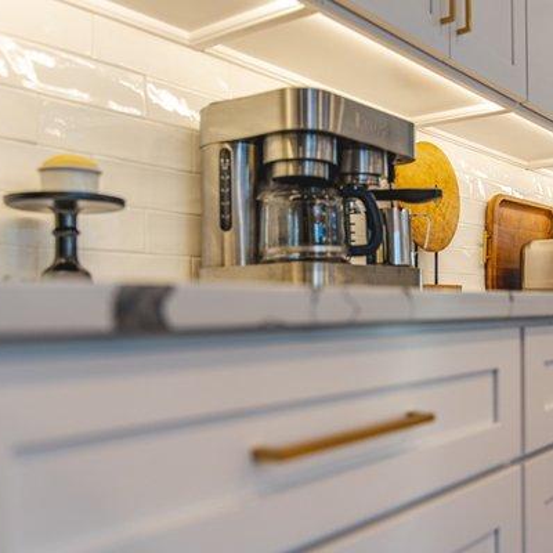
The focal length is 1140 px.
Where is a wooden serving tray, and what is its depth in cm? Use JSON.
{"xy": [513, 237], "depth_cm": 294.1}
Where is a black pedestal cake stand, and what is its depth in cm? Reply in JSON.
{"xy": [65, 223], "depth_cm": 167.0}
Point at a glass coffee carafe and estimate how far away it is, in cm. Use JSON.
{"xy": [313, 221], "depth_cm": 185.8}
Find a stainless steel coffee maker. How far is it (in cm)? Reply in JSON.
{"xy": [300, 188], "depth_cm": 188.5}
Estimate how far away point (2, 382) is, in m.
1.110
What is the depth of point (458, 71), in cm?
212.6
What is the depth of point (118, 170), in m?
1.848
